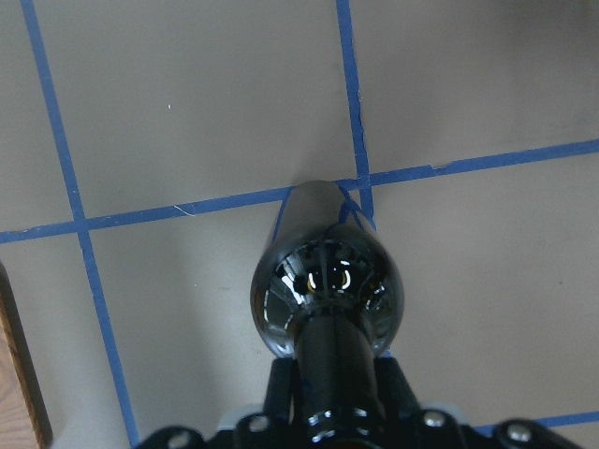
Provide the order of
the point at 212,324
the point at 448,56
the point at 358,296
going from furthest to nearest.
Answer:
the point at 212,324
the point at 448,56
the point at 358,296

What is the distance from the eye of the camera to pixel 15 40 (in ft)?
1.13

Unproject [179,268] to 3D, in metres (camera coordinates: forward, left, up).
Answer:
(0.375, 0.105, -0.038)

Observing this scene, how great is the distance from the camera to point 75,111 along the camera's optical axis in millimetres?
353

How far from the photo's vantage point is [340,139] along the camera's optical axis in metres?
0.35

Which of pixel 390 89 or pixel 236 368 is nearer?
pixel 390 89

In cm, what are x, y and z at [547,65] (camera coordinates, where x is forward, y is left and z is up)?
(33.4, -19.0, 12.3)

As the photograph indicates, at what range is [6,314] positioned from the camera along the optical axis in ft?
1.27

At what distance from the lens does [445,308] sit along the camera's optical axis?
14.69 inches

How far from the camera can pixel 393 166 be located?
0.35 meters

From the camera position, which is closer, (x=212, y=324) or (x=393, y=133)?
(x=393, y=133)

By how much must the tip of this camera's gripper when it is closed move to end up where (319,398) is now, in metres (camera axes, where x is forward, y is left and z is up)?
(-0.034, 0.006, 0.007)

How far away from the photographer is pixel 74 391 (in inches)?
15.77

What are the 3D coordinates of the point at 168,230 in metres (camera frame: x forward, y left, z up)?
(0.369, 0.113, -0.005)

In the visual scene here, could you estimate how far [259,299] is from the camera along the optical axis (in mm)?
204

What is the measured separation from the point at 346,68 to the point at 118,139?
0.19 meters

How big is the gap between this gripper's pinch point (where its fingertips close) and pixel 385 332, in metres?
0.05

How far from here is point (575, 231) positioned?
35.7cm

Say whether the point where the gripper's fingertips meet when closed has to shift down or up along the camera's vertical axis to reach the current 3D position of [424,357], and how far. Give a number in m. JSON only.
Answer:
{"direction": "down", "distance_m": 0.059}

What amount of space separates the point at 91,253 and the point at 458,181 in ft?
1.03

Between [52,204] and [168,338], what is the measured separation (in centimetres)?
15.2

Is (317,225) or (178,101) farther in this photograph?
(178,101)

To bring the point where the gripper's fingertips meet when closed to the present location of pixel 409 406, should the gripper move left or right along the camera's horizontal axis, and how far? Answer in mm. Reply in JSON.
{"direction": "right", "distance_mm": 19}

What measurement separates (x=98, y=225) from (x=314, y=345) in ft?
0.93

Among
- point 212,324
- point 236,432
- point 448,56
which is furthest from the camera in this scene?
point 212,324

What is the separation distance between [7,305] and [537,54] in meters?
0.49

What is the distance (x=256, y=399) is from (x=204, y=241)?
0.15 metres
